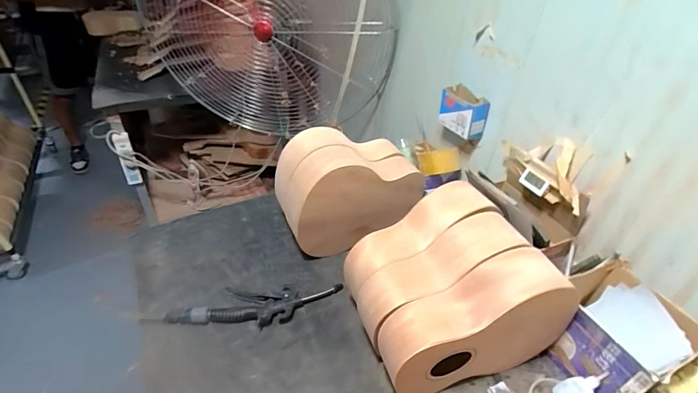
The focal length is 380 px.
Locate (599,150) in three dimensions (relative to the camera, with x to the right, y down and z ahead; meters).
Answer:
(0.433, -0.080, 0.649)

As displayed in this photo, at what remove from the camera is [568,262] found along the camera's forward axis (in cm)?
71.4

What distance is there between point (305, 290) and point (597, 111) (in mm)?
624

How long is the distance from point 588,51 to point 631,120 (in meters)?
0.14

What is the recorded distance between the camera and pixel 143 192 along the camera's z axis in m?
1.69

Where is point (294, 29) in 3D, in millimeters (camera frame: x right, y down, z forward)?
(-156, -474, 1067)

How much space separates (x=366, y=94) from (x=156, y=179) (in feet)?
4.47

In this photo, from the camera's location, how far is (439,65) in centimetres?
108.3

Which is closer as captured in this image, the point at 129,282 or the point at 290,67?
the point at 290,67

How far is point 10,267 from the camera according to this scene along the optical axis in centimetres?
164.6

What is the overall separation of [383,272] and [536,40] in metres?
0.53

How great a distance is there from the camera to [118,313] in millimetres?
1666

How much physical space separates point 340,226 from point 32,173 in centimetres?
203.8

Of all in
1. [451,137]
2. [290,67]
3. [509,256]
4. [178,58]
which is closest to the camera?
[509,256]

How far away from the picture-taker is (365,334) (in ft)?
2.25

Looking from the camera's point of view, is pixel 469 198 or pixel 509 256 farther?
pixel 469 198

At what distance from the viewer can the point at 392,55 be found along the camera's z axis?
1123 millimetres

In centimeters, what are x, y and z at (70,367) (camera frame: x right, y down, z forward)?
(-119.4, 73.4, 161.2)

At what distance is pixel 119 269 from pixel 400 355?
1615mm

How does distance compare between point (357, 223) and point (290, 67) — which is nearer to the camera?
point (357, 223)

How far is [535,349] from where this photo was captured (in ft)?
2.07

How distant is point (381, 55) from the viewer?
1.14m

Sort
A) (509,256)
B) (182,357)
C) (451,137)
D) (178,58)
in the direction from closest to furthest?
(509,256) < (182,357) < (451,137) < (178,58)
